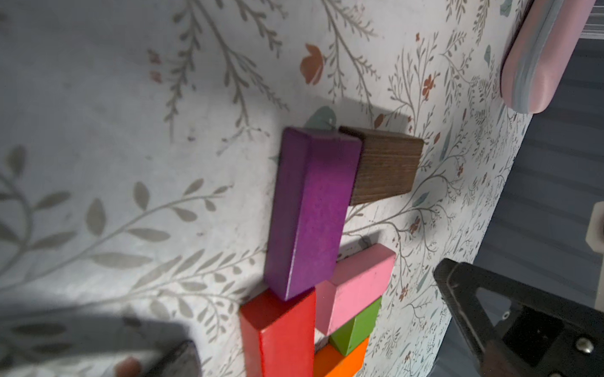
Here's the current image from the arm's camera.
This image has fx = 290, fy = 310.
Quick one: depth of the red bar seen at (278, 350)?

around 11.5 cm

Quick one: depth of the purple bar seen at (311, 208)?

around 9.9 cm

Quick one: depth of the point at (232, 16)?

around 7.6 cm

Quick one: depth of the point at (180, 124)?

around 7.6 cm

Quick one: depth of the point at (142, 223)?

around 7.9 cm

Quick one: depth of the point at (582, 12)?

around 22.8 cm

